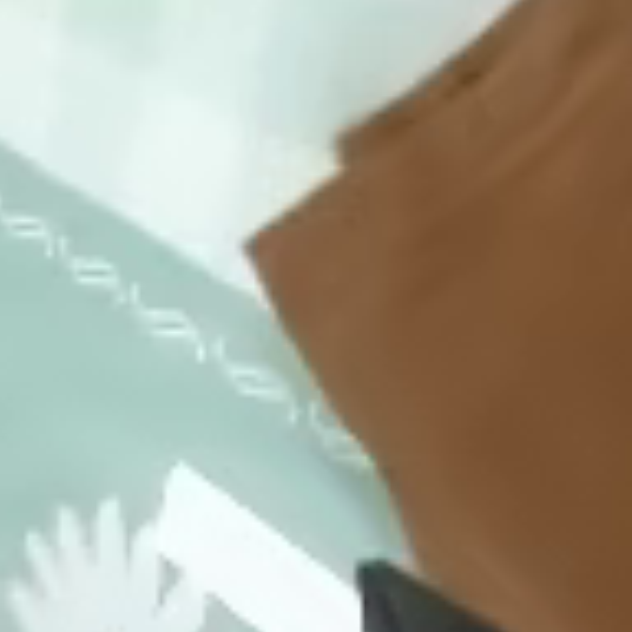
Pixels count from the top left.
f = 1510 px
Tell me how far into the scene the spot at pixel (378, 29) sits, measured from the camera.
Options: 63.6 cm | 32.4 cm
32.4 cm

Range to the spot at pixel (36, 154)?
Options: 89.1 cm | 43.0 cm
43.0 cm

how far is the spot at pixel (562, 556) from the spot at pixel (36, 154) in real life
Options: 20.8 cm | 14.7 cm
20.8 cm

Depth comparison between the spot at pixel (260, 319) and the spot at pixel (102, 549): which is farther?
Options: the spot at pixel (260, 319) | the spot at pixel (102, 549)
the spot at pixel (102, 549)

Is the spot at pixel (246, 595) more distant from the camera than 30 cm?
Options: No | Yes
Yes

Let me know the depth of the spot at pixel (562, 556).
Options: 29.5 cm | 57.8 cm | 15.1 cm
29.5 cm

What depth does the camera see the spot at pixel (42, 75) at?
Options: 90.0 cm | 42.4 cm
42.4 cm

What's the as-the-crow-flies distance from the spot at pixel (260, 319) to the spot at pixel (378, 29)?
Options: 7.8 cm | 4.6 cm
7.8 cm

